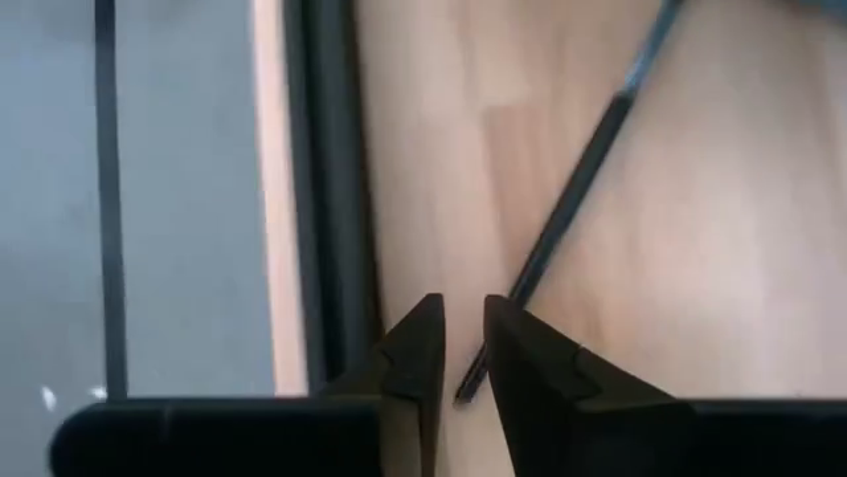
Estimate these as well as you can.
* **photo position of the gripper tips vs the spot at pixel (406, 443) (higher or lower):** Higher
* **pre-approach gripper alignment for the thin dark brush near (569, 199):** Right 3 cm / up 2 cm
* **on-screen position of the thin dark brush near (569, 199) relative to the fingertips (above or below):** Above
